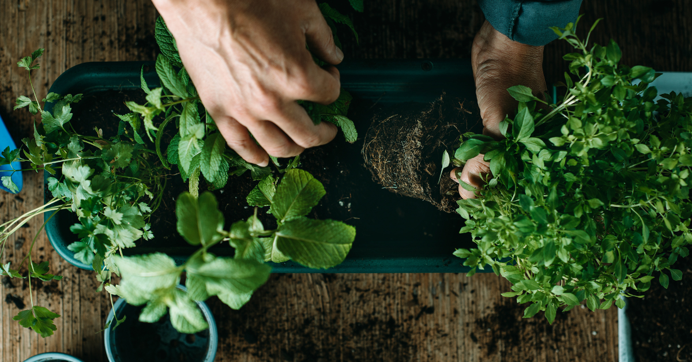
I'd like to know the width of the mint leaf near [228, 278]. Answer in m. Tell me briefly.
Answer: The mint leaf near [228, 278] has a width of 0.038 meters.
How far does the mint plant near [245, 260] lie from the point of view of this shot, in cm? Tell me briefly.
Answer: The mint plant near [245, 260] lies at roughly 35.2 centimeters from the camera.
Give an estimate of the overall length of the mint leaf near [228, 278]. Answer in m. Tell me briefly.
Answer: A ruler laid along the mint leaf near [228, 278] would read about 0.064 meters.
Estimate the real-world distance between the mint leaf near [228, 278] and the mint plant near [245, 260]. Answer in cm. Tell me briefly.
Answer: The distance from the mint leaf near [228, 278] to the mint plant near [245, 260] is 1.9 centimeters.
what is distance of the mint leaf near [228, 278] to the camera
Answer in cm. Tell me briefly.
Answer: The z-distance from the camera to the mint leaf near [228, 278] is 34.7 centimeters.
